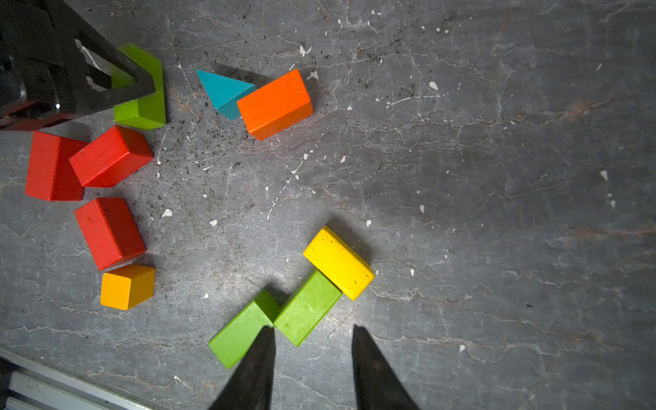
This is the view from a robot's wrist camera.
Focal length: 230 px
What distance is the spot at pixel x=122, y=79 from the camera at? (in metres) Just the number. 0.208
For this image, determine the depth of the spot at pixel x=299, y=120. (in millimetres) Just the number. 218
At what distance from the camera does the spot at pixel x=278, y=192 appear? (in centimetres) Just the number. 22.8
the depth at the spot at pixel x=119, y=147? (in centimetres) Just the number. 21.2
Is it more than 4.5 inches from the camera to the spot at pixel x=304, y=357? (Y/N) Y.
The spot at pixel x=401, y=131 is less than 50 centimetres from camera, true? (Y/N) Y.
